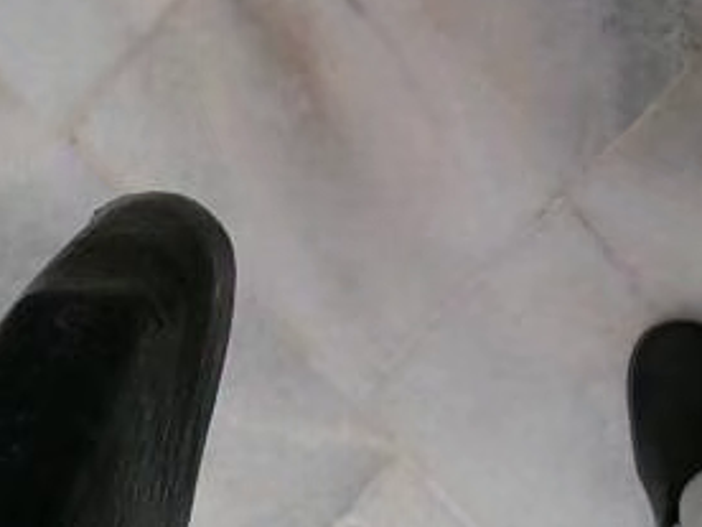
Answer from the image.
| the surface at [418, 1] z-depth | 66.1 centimeters |
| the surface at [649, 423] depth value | 59.7 centimeters |
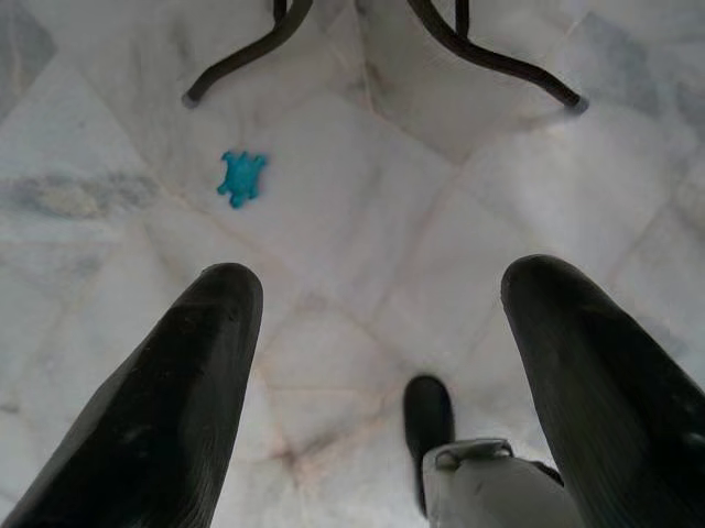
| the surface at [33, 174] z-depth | 76.3 centimeters |
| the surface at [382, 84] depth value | 73.5 centimeters |
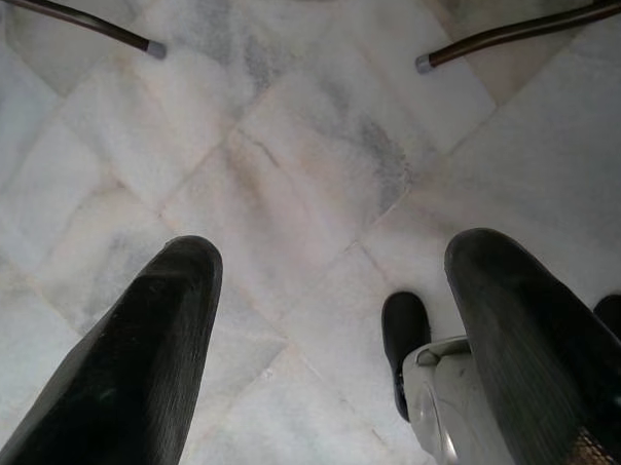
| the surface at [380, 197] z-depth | 66.1 centimeters |
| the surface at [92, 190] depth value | 72.8 centimeters |
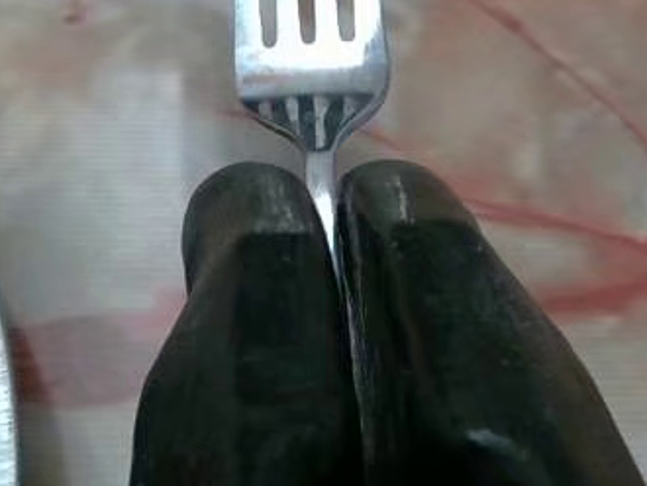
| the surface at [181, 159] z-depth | 15.0 centimeters |
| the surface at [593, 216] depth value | 16.2 centimeters |
